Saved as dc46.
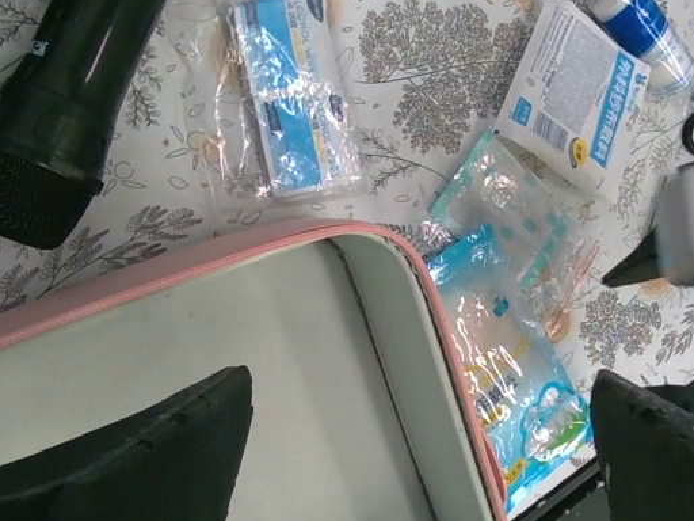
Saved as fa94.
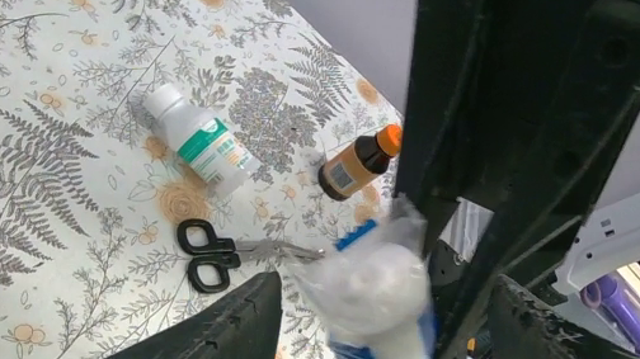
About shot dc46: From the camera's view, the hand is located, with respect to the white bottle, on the left.
